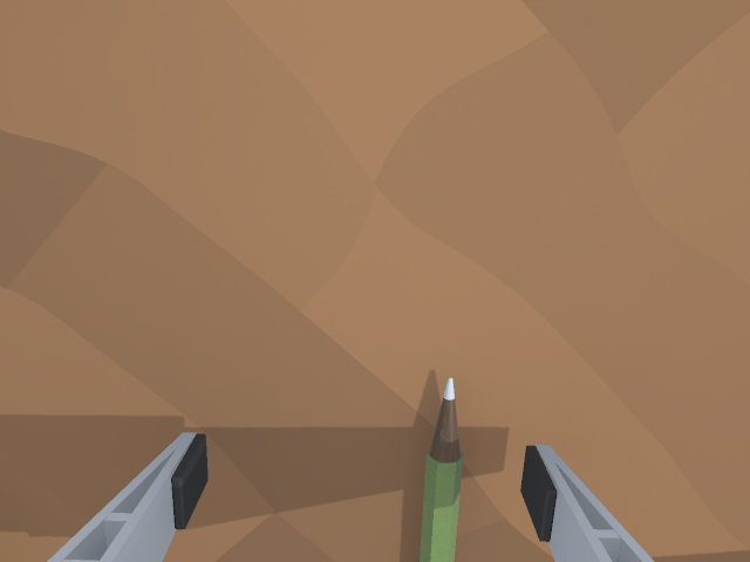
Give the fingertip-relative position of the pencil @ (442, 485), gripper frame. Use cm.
right by 1.7, then down by 0.6, then forward by 0.0

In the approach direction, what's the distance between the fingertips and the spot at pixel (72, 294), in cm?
0.7

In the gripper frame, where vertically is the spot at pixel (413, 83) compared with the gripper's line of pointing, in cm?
up by 7.8

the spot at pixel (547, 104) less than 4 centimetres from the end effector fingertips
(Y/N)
N.

